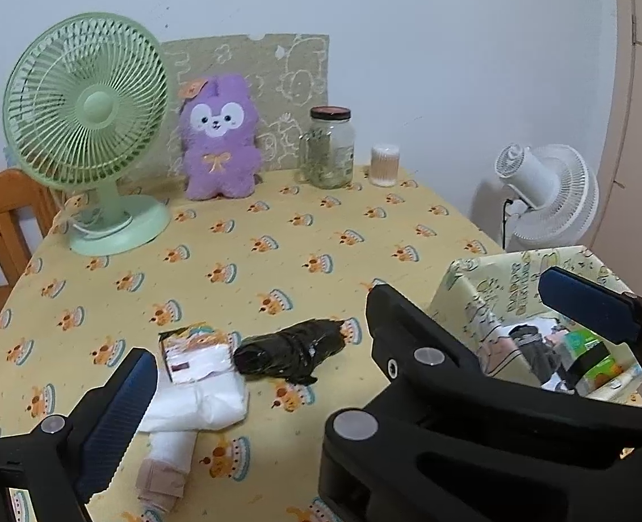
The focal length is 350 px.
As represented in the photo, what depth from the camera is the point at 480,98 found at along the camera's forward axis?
729 mm

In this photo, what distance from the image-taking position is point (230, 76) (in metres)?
0.54

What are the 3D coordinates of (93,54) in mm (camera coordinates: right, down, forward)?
(-240, -228, 271)

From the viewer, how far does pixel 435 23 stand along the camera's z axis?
1.971 ft

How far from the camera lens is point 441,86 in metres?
0.69

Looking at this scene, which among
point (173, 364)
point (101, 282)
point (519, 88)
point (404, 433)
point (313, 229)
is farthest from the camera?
point (519, 88)

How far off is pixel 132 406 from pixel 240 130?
0.53 metres

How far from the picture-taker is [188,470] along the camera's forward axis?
197 millimetres

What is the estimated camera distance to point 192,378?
0.772ft

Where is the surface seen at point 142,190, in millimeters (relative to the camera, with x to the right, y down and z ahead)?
(-333, -134, 588)

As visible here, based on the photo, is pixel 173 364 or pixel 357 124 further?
pixel 357 124

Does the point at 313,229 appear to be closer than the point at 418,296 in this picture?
No

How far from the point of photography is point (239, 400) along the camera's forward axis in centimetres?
21.7

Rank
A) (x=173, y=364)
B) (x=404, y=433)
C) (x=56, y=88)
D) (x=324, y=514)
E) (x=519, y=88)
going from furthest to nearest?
(x=519, y=88), (x=56, y=88), (x=173, y=364), (x=324, y=514), (x=404, y=433)

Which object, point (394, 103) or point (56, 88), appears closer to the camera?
point (56, 88)

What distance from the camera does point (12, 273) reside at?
57.5 centimetres

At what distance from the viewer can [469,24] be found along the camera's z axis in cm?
61.6

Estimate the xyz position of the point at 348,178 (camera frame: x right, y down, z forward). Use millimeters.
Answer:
(53, -150, 629)

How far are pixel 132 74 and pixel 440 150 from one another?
2.245 feet

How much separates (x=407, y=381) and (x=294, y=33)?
65.9 cm

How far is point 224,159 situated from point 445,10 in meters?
0.59

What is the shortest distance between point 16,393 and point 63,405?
0.06 m

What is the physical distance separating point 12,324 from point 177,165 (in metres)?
0.44
